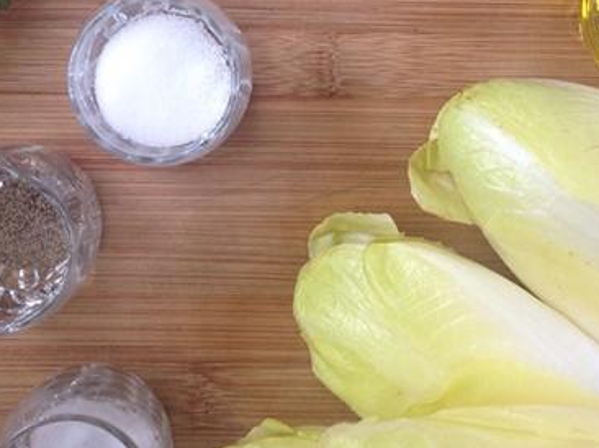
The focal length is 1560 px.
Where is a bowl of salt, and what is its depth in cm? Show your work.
Location: (159, 77)
Endpoints: (69, 82), (249, 71)
Apparent size = √((249 − 69)² + (82 − 71)²) = 180 px
Actual size ≈ 5.0 cm
Distance = focal length × actual size ÷ apparent size = 1560 × 5.0 ÷ 180 = 43.3 cm
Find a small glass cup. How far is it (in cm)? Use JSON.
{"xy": [2, 244], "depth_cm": 43.6}
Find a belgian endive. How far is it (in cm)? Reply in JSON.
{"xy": [444, 332], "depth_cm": 40.4}
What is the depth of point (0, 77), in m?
0.447
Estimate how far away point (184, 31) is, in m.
0.433
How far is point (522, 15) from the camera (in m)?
0.449
